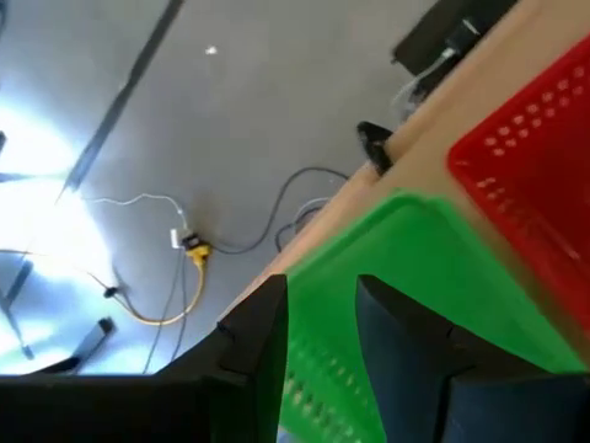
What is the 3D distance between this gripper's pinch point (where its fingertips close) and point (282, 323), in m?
0.031

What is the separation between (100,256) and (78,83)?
2.879 feet

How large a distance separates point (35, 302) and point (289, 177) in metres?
1.945

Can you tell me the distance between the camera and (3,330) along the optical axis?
102.89 inches

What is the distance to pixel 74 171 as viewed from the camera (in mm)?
2064

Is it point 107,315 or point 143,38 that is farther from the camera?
point 107,315

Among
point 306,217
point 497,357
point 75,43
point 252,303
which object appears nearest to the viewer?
point 497,357

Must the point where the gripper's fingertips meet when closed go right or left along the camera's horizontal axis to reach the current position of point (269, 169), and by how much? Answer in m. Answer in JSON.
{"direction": "left", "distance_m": 0.102}

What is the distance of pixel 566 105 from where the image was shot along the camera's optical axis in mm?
203

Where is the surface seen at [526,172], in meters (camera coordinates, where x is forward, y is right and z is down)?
(0.222, 0.130, -0.027)

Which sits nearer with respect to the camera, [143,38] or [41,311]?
[143,38]

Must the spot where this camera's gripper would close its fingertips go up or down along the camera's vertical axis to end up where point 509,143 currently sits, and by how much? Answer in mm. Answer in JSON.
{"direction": "up", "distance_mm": 62}

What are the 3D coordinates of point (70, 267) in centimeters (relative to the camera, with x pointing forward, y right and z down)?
(216.6, -123.6, 25.3)

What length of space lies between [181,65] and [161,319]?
112.5 centimetres

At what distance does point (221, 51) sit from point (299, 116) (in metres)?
0.432

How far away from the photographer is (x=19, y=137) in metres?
2.284

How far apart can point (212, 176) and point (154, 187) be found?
1.132 feet

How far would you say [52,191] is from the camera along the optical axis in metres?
2.178

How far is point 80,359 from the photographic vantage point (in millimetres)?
2202

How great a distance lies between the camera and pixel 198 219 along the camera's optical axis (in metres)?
1.668

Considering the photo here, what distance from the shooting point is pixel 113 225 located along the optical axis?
1.951m

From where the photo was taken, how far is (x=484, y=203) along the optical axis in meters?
0.206

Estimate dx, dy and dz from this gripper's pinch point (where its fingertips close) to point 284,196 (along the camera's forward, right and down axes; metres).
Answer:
(1.337, -0.047, -0.111)

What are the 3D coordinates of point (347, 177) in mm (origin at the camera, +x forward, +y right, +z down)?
(1324, 173, -145)

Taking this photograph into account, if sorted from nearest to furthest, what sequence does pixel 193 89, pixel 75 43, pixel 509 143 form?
1. pixel 509 143
2. pixel 193 89
3. pixel 75 43

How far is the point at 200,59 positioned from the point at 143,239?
84.7 cm

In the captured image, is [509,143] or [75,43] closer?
[509,143]
